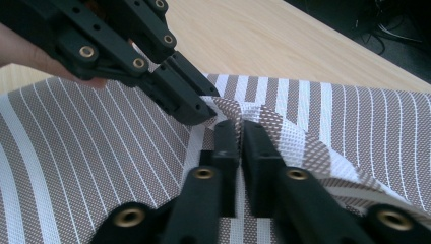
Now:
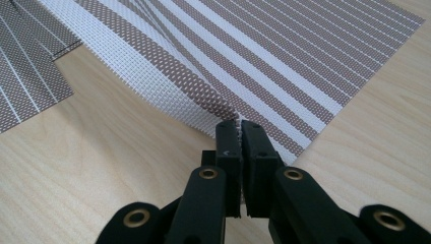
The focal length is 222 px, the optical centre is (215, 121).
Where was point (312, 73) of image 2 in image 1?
out of view
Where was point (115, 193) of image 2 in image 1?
out of view
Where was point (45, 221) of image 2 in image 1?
out of view
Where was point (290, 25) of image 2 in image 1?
out of view
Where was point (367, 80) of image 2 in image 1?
out of view
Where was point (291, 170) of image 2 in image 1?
on the gripper
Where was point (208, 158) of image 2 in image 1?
on the gripper
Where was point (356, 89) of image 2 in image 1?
out of view
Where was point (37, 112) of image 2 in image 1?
out of view
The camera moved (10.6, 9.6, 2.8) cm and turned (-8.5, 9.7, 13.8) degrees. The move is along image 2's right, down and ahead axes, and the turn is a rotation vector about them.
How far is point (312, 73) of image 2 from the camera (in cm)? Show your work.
Match in image 1: out of view, so can't triangulate
Depth ~ 18.2 cm
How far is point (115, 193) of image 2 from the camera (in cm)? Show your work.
Match in image 1: out of view, so can't triangulate
Depth ~ 13.4 cm
